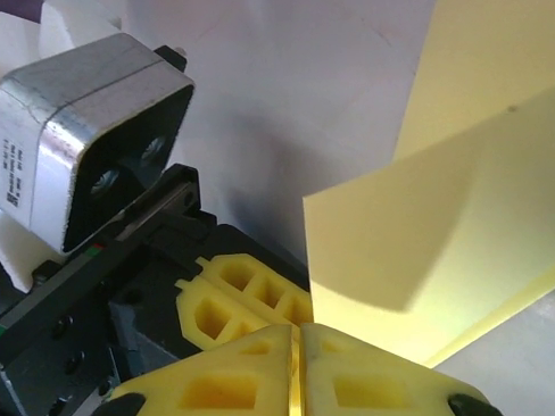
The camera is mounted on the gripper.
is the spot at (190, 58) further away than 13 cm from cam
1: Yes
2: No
1
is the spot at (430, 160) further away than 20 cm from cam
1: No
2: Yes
1
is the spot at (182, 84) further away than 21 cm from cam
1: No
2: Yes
1
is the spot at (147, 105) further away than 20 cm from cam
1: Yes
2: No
2
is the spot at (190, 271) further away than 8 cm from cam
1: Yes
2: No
1
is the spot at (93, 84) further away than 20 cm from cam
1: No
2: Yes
1
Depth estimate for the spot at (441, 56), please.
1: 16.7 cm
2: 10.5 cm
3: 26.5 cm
2
